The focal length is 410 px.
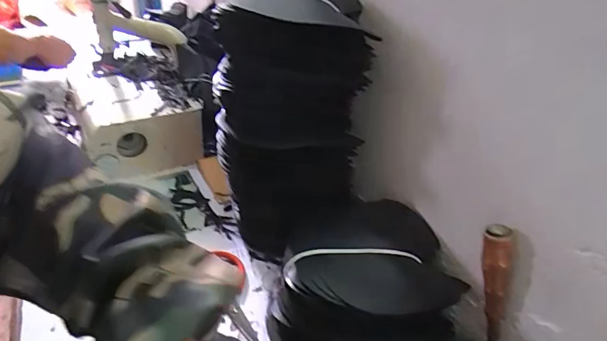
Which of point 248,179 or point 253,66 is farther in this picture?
point 248,179

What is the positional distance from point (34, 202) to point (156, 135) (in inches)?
20.23

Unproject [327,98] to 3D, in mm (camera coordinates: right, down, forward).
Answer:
(32, -98, 550)

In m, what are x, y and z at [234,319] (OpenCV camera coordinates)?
(-0.100, 0.213, 0.578)

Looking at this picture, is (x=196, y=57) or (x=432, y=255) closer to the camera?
(x=432, y=255)

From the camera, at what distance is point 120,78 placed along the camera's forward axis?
86.6 centimetres

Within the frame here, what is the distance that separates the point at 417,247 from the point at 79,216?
437mm

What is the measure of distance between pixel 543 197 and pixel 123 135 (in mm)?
719

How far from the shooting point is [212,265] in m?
0.307

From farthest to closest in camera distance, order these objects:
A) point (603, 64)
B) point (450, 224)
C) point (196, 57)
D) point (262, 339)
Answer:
1. point (196, 57)
2. point (450, 224)
3. point (262, 339)
4. point (603, 64)

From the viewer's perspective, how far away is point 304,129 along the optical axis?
58.1 centimetres

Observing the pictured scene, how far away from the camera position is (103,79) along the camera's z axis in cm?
87.4

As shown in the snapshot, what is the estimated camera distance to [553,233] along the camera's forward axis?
0.615m

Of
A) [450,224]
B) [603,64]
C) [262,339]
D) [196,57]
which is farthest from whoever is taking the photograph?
[196,57]

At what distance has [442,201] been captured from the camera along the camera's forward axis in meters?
0.599

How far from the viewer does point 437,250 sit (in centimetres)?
56.5

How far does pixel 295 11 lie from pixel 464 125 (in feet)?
0.876

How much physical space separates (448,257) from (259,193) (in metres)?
0.287

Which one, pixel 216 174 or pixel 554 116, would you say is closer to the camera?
pixel 554 116

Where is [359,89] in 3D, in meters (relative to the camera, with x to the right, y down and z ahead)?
(0.074, -0.108, 0.543)

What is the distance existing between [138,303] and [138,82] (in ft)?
2.328

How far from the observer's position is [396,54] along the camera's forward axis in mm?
520

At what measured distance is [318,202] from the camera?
63.3cm
